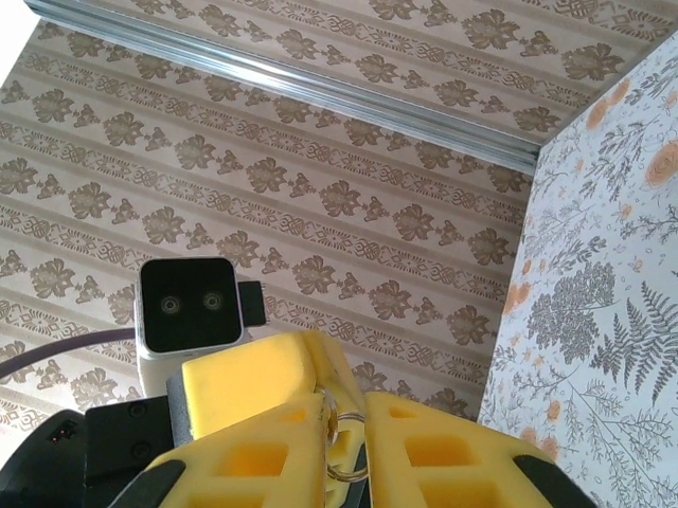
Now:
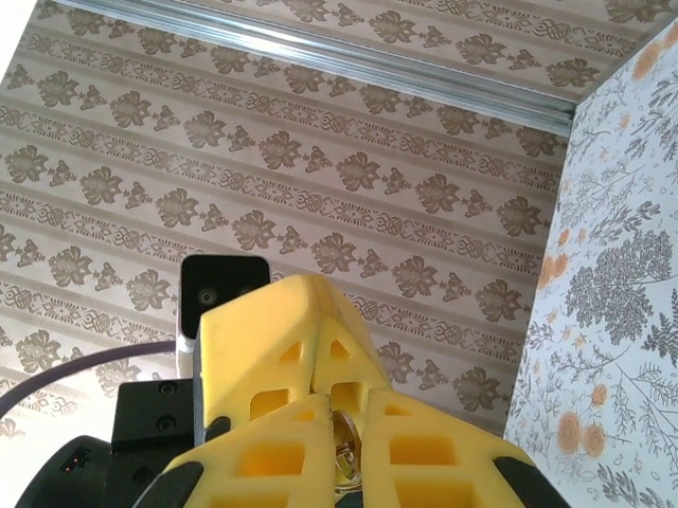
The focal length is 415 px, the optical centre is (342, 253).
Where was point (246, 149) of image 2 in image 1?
[234, 173]
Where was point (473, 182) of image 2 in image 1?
[446, 213]
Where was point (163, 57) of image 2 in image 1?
[158, 82]
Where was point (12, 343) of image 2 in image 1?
out of view
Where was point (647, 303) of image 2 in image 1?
[594, 326]
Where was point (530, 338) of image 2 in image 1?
[495, 360]
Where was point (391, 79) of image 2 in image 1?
[373, 115]
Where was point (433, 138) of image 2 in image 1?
[411, 170]
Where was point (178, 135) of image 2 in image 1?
[168, 156]
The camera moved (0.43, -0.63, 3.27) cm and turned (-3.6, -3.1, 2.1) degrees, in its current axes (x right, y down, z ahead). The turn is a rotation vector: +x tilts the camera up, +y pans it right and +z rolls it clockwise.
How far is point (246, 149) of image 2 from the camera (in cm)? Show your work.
Match in image 1: (234, 173)
Lens distortion: small
Corrected for the turn = (234, 173) rotated by (3.6, 3.1, -2.1) degrees = (253, 150)
Parallax in x = 253 - 246 = 7 px, too small to triangulate
Depth ≈ 69.6 cm
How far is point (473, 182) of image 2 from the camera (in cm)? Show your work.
Match in image 1: (446, 213)
Lens distortion: small
Corrected for the turn = (446, 213) rotated by (3.6, 3.1, -2.1) degrees = (469, 181)
Parallax in x = 469 - 473 = -4 px, too small to triangulate
Depth ≈ 68.0 cm
